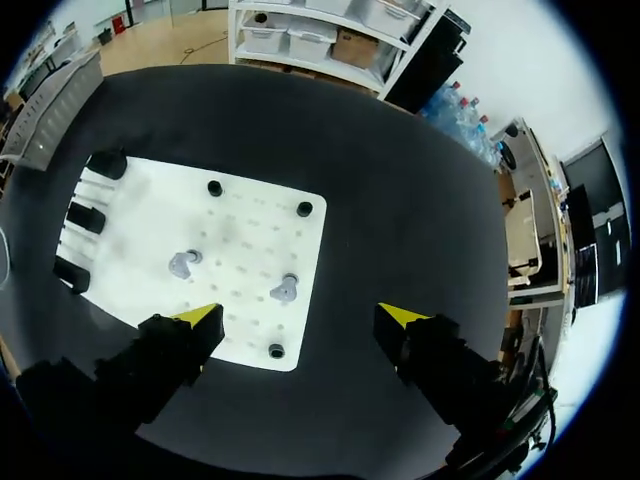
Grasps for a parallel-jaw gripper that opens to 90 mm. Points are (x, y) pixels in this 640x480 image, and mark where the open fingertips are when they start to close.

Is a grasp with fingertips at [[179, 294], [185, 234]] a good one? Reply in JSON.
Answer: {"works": true}

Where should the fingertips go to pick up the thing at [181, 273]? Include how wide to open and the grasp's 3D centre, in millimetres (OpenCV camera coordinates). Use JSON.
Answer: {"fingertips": [[182, 289], [199, 238]], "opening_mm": 44, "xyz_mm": [-91, 24, 147]}

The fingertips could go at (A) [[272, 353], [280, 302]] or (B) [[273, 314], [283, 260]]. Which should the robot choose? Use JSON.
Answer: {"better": "B", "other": "finger_hits_object"}

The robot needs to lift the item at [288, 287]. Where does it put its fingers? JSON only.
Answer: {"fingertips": [[268, 272], [297, 308]]}

